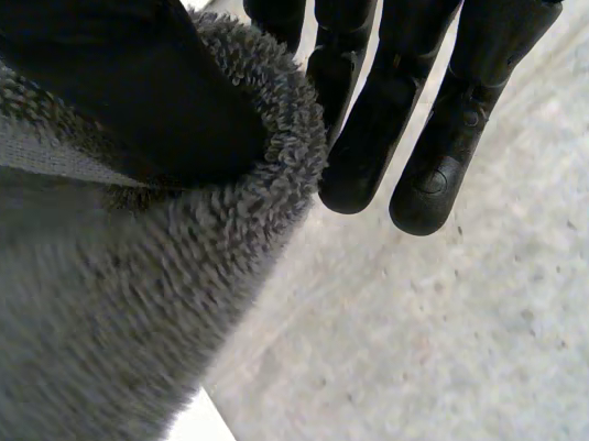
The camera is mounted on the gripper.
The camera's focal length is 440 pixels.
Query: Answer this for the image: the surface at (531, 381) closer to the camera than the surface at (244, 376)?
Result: Yes
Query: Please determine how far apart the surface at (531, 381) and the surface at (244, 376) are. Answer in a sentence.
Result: The distance of the surface at (531, 381) from the surface at (244, 376) is about 372 millimetres.
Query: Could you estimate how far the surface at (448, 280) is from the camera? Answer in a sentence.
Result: From the look of it, the surface at (448, 280) is 562 millimetres from the camera.
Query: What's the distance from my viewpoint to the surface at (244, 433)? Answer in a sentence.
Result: Looking through the camera, the surface at (244, 433) is about 610 millimetres away.
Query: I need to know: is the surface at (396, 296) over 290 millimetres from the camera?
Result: Yes
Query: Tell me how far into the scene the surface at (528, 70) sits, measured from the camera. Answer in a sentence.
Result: From the viewpoint of this photo, the surface at (528, 70) is 590 millimetres away.
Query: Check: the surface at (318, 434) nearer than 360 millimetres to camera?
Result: No
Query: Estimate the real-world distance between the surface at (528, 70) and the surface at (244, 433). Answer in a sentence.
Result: The real-world distance between the surface at (528, 70) and the surface at (244, 433) is approximately 637 millimetres.
